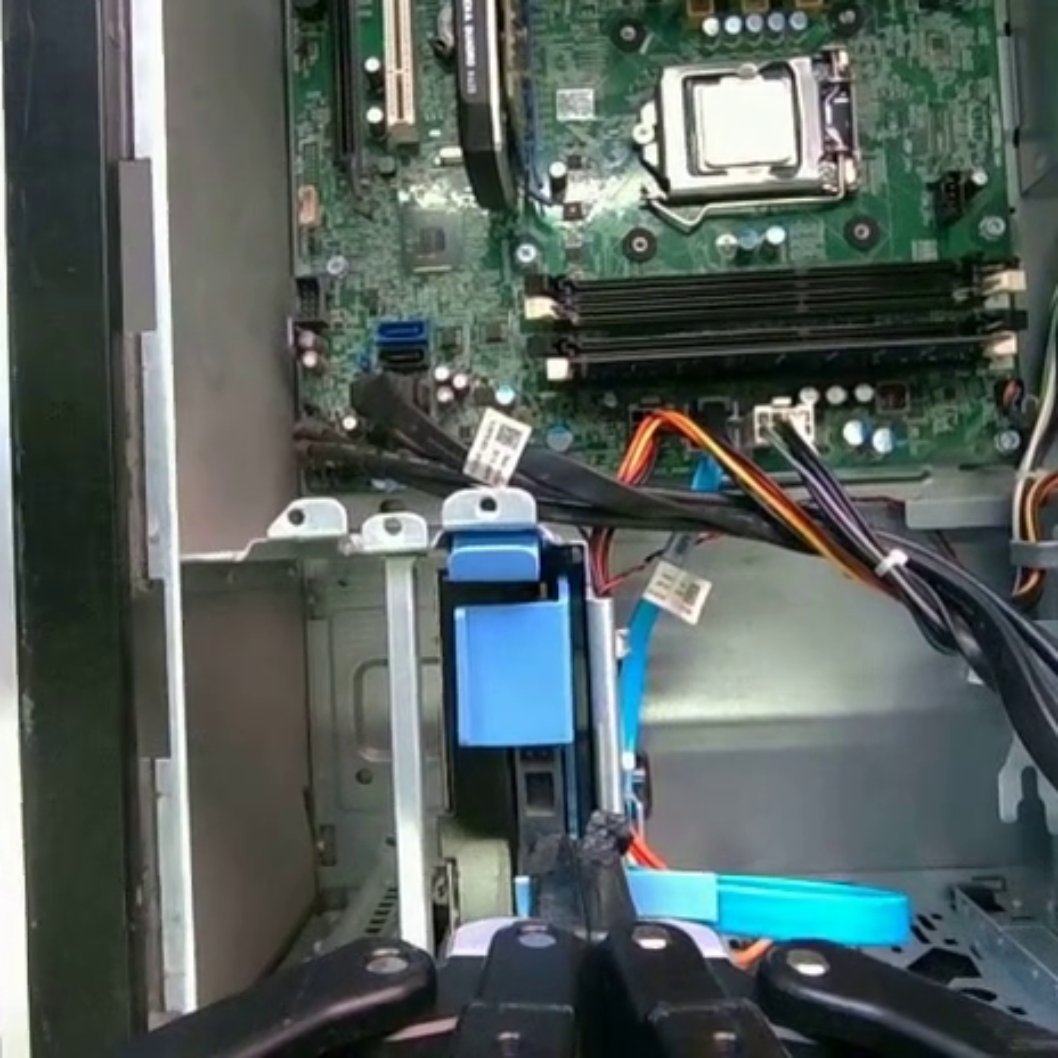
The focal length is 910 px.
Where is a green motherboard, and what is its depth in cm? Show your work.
Pixel: (400, 249)
Edges: (295, 220), (1011, 220)
Apparent size = 1011 - 295 = 716 px
True size ~ 24.5 cm
Distance = focal length * true size / apparent size = 910 * 24.5 / 716 = 31.1 cm
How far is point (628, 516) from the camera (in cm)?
25.2
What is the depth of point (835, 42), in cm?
30.6
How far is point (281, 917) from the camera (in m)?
0.268
